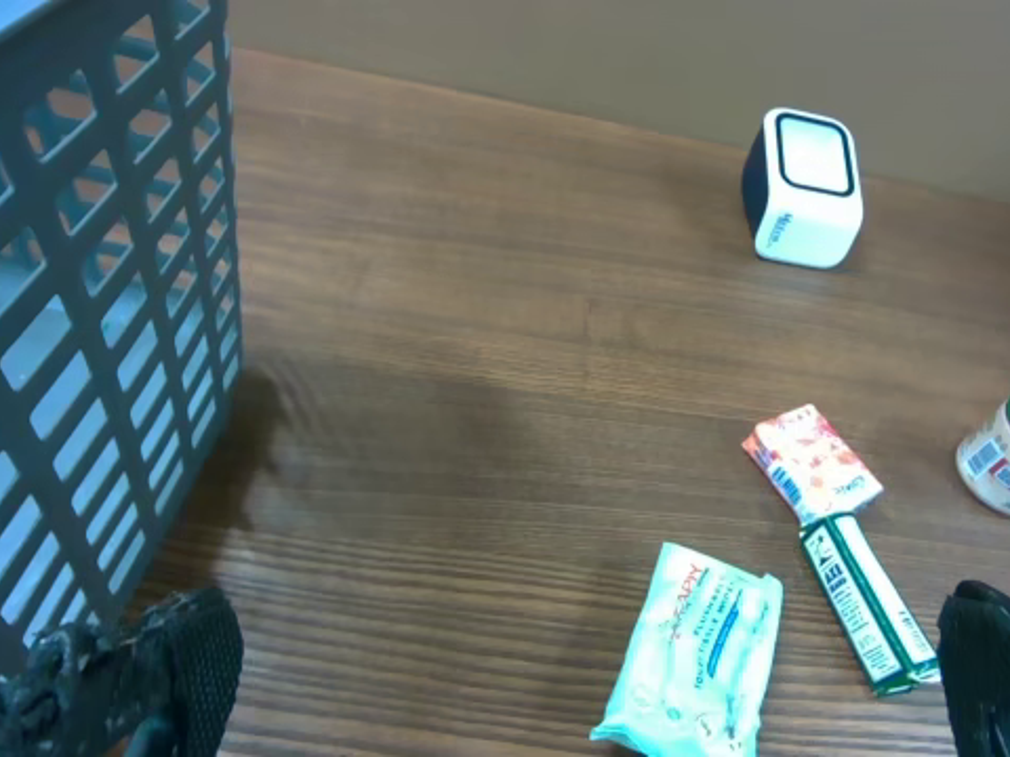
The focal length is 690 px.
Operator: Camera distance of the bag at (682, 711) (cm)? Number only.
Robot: 31
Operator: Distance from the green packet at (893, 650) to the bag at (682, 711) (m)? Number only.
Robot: 0.13
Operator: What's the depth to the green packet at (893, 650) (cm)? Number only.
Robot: 36
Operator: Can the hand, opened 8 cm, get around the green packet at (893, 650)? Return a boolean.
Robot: true
